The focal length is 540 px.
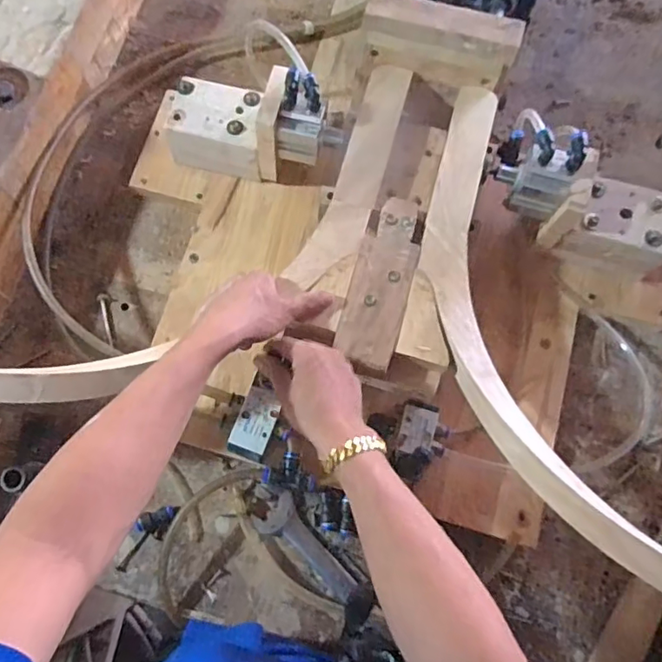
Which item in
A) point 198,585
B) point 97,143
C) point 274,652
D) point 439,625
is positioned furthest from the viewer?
point 97,143

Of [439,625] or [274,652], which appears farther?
[274,652]

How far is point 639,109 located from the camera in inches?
30.96

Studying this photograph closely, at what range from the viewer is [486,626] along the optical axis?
0.353 meters

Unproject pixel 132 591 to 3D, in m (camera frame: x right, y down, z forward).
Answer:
(-0.213, 0.279, 0.543)

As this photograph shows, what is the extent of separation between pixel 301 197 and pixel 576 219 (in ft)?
0.999

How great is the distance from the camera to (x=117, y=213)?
2.257ft

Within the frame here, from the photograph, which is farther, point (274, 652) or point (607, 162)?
point (607, 162)

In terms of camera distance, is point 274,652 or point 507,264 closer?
point 274,652

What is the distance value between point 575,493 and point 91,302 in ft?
1.824

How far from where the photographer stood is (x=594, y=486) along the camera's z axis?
2.019ft

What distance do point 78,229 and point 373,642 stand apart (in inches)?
22.82

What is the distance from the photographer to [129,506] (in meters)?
0.362

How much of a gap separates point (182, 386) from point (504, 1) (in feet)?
2.126

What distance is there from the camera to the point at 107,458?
0.353 metres

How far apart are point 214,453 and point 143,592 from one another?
0.166m

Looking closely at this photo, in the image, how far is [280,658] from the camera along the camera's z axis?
0.447 meters

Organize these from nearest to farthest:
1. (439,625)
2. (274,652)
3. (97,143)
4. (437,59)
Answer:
(439,625) < (274,652) < (437,59) < (97,143)

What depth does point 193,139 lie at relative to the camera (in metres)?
0.635

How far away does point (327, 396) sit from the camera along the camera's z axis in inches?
18.40

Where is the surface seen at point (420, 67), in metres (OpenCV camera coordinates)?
(0.096, -0.291, 0.646)

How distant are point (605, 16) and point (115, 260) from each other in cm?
75.3

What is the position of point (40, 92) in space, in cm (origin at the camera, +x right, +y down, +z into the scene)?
(-33.5, -27.2, 61.7)
